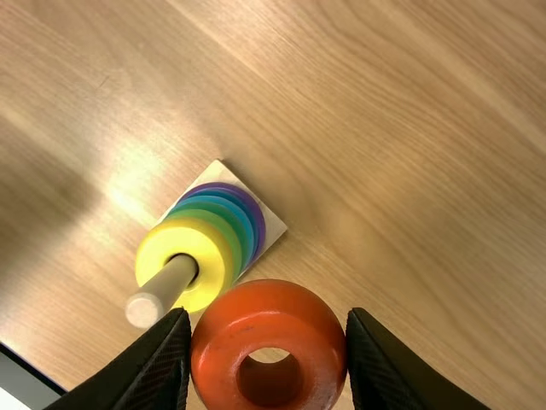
1. If you measured straight from the point at (252,67) to the point at (159,141) with a ruler, what would you get (cm)? No need to be exact.
10
2. Give the depth of the point at (171,265) relative to the camera. Answer in cm. No need to be exact.
15
3. The point at (217,180) to the point at (301,103), how far (cm)? No need to be exact.
10
4. Tell me if the point at (159,141) is nearer to the camera than 13 cm. (Y/N)
N
5. How far does the camera sit from the point at (217,180) (cm)? No need to be exact.
27
6. Find the distance between the point at (301,103) and the camera. Answer in cm. No need to be exact.
29
7. Guess how far the point at (29,235) is from the lens. Answer in cm. No need to be exact.
30
